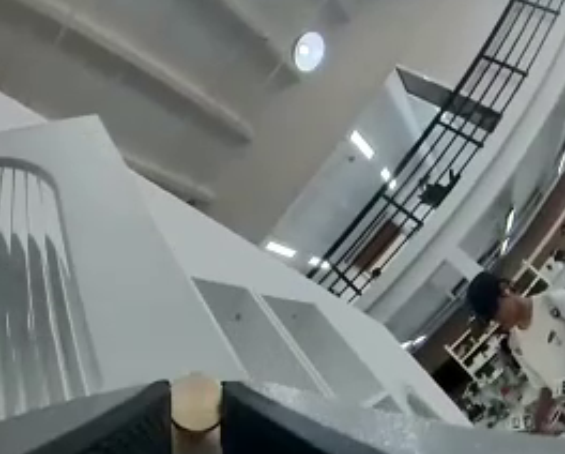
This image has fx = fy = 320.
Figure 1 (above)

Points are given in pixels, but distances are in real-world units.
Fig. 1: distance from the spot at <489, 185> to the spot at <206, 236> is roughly 3.83 meters
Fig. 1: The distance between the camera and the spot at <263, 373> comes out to 0.60 meters.
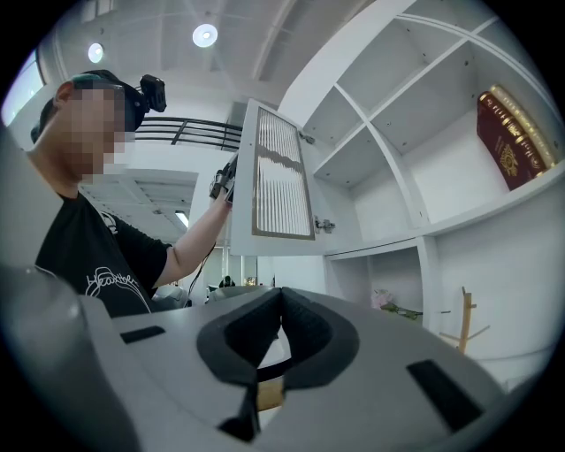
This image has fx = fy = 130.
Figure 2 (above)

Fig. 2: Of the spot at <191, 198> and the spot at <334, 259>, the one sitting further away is the spot at <191, 198>.
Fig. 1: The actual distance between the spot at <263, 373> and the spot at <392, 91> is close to 5.97 meters.
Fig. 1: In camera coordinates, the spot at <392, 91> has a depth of 5.57 meters.
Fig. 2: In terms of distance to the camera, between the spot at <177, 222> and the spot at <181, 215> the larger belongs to the spot at <177, 222>.
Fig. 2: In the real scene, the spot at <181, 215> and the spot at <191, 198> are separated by 0.47 meters, point to point.
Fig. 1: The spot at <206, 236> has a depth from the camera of 1.52 meters.
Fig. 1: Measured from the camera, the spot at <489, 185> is 3.91 meters away.
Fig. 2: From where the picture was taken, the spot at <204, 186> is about 1.45 meters away.
